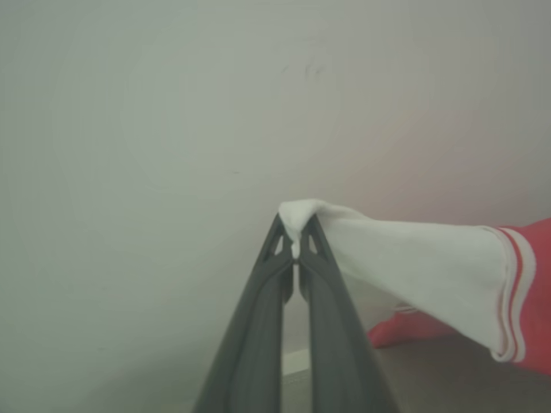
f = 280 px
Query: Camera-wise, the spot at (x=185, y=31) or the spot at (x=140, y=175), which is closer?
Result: the spot at (x=185, y=31)
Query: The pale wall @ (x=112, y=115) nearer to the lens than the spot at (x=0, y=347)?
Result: yes
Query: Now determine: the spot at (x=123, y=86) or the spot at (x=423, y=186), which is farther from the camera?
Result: the spot at (x=423, y=186)
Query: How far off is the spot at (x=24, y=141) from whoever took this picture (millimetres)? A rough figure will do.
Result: 319 millimeters
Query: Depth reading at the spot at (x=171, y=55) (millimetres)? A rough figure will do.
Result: 281 millimeters
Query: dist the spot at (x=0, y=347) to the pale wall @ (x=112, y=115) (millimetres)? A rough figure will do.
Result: 398 millimeters
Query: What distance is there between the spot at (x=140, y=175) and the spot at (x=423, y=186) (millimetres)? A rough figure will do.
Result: 341 millimeters
